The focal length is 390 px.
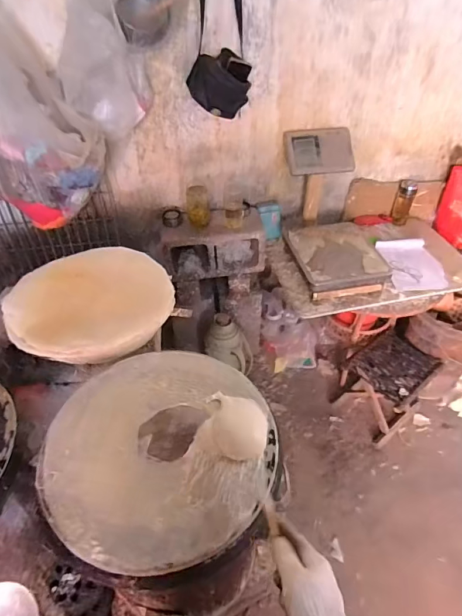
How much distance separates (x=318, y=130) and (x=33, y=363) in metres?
1.27

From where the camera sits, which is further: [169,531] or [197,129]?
[197,129]

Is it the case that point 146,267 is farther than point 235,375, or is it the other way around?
point 146,267

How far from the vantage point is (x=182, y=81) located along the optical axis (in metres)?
1.30

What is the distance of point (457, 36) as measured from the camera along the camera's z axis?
4.417 feet

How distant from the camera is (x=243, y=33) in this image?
122.0cm

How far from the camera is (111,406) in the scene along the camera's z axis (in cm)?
72.0

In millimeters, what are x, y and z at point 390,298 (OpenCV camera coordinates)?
(567, -33, 1397)

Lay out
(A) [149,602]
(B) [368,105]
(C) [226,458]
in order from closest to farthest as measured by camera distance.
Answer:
(C) [226,458], (A) [149,602], (B) [368,105]

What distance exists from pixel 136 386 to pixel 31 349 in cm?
27.6

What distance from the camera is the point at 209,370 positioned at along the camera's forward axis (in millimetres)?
789

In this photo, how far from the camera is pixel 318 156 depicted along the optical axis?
4.802ft

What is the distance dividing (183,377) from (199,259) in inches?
34.90

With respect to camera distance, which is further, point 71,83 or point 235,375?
point 71,83

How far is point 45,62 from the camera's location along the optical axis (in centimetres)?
119.5

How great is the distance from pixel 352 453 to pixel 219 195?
1.18 metres

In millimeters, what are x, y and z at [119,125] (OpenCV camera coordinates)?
(-353, -578, 1229)

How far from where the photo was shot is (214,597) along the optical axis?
30.90 inches

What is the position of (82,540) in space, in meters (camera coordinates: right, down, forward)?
(-0.211, 0.330, 0.564)

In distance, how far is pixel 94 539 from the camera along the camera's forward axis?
56.6 cm

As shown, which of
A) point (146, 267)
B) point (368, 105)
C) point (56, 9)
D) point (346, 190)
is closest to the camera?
point (146, 267)

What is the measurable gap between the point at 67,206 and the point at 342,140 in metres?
0.99

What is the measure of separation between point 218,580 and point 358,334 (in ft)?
3.61
